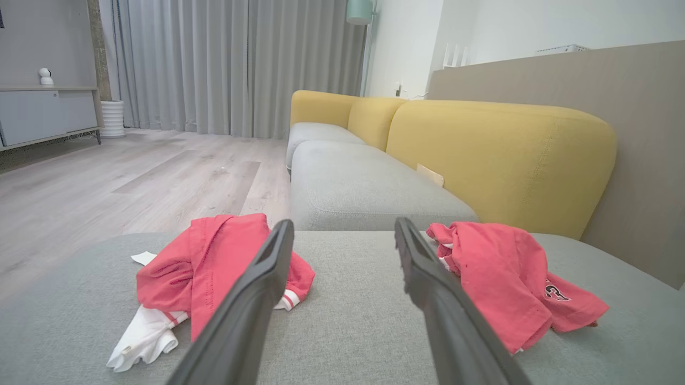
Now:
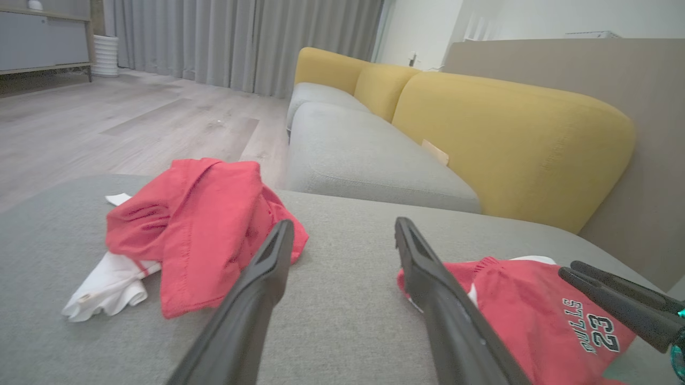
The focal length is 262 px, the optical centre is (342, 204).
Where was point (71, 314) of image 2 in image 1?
[116, 365]
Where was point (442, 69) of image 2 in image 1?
[426, 96]
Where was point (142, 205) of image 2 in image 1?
[167, 262]
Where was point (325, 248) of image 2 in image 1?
[331, 282]
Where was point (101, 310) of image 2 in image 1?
[140, 359]
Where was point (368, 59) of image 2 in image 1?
[357, 94]
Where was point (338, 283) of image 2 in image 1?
[345, 314]
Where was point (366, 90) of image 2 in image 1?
[358, 123]
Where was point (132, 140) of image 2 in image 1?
[143, 196]
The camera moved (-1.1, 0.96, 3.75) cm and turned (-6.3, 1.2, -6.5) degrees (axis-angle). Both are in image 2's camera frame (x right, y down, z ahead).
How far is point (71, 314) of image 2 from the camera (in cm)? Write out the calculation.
Match in image 1: (116, 365)
Lens distortion: too large to triangulate
Depth ≈ 18.1 cm
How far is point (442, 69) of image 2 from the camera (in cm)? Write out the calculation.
Match in image 1: (426, 96)
Lens distortion: small
Without the rotation = (426, 96) rotated by (6.3, -1.2, 6.5) degrees = (438, 72)
Disparity in x = 438 − 442 = -4 px, too small to triangulate
Depth ≈ 175.7 cm
